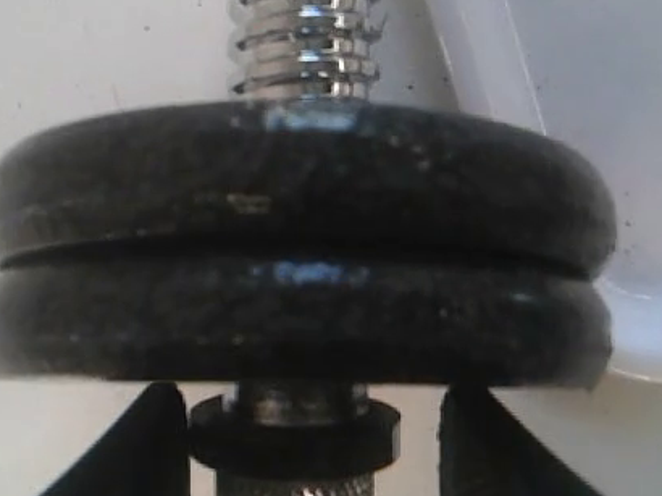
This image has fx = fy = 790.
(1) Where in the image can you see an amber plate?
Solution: not found
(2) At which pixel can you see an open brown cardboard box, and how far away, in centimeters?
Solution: no open brown cardboard box in this image
(3) From the camera, how far is the spot at (62, 25)?
Solution: 16.9 centimetres
(4) Find the distance between the spot at (406, 470) and the camera.
Solution: 17.6 centimetres
